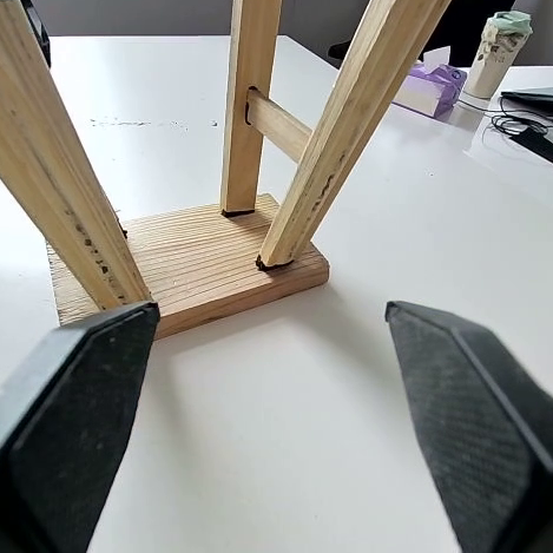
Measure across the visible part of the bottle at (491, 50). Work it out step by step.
True size ~ 7.7 cm
Opposite edges: (480, 43), (512, 63)
Size in pixels = sqrt((512 - 480)**2 + (63 - 43)**2) = 38 px
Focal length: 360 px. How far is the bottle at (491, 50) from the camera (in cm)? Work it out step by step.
Distance = focal length * true size / size in pixels = 360 * 7.7 / 38 = 72.9 cm
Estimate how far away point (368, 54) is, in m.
0.176
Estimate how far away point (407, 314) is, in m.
0.092
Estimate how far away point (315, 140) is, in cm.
21.8
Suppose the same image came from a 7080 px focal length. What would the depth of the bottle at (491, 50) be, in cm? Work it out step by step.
Distance = focal length * true size / size in pixels = 7080 * 7.7 / 38 = 1434.6 cm
